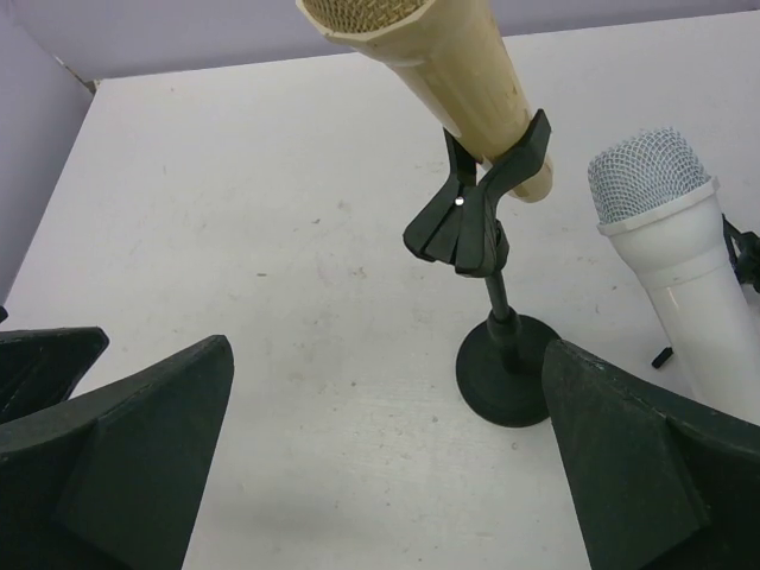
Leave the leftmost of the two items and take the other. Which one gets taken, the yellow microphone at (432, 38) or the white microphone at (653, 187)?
The white microphone
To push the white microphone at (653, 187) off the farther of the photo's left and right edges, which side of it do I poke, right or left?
Right
